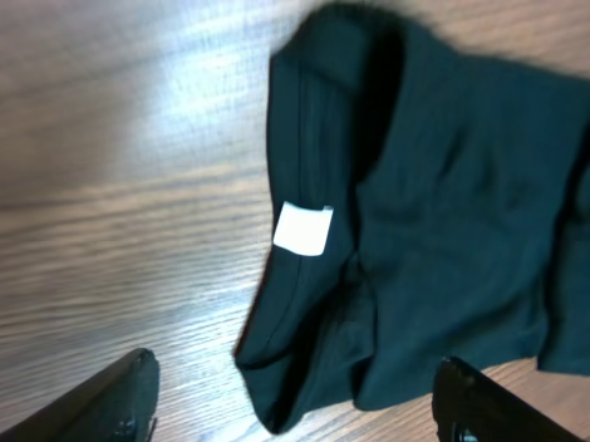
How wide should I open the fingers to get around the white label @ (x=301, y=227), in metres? 0.029 metres
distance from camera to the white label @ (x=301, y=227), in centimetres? 23.3 centimetres from the camera.
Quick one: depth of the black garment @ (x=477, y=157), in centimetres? It's about 26.5 centimetres away.
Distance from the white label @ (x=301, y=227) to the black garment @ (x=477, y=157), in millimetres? About 128 millimetres, straight-line.
